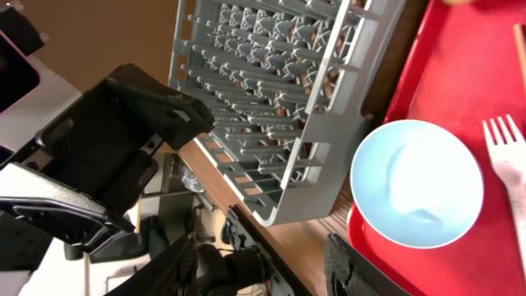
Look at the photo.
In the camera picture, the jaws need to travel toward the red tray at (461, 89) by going up.
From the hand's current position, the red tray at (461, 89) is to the right.
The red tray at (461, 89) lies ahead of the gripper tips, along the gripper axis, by 18.0 cm.
